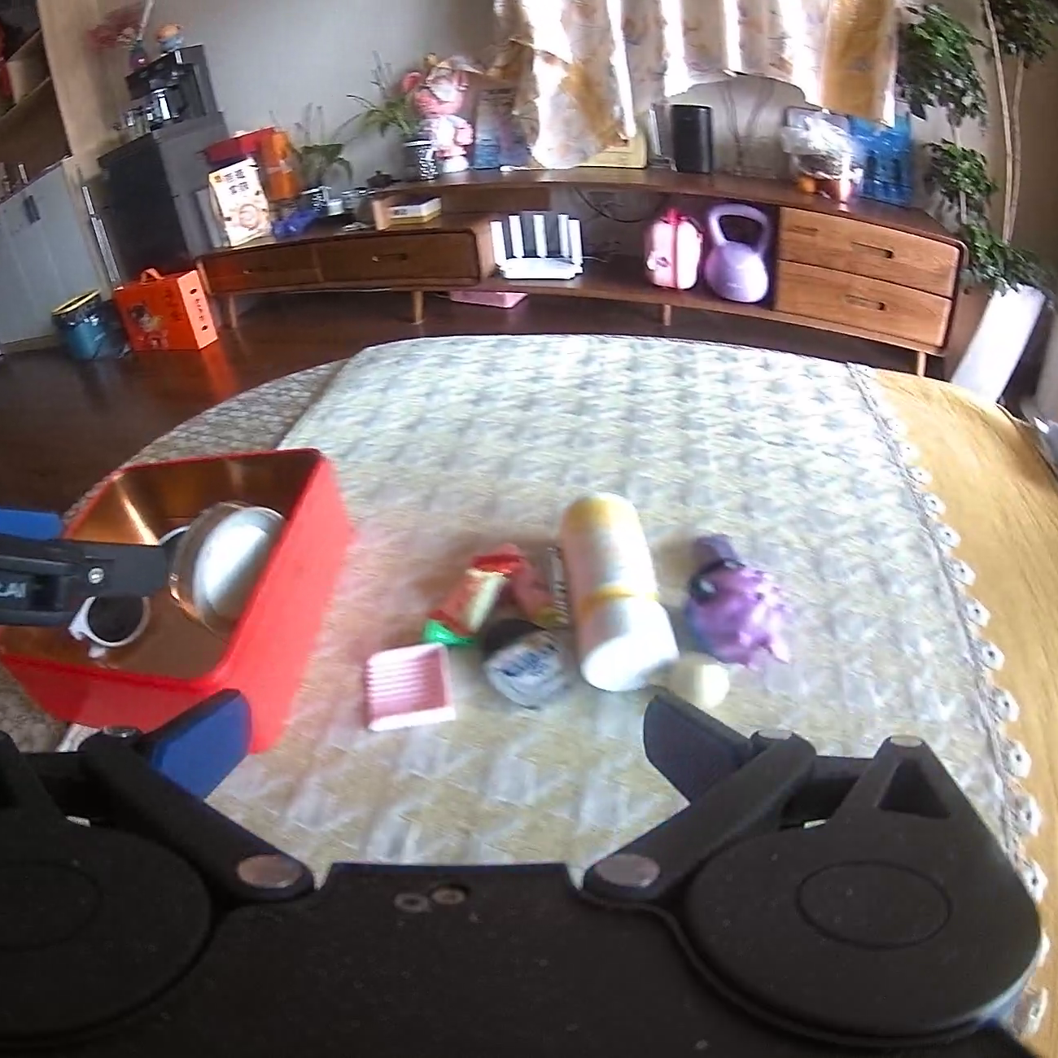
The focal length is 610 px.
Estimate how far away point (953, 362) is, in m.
1.16
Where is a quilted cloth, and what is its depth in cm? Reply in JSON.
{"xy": [586, 424], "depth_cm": 45.8}
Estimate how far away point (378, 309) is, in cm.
202.3
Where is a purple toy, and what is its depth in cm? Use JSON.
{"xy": [741, 607], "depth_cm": 25.3}
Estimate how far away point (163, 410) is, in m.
1.79
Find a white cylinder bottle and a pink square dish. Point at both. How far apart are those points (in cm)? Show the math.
White cylinder bottle: pixel (614, 603), depth ≈ 27.1 cm
Pink square dish: pixel (408, 686), depth ≈ 30.2 cm
Offset in the image plane ≈ 10.6 cm
Depth offset = 30.2 - 27.1 = 3.1 cm
Total distance = sqrt(offset in the image plane^2 + depth offset^2) = sqrt(10.6^2 + 3.1^2) = 11.0 cm
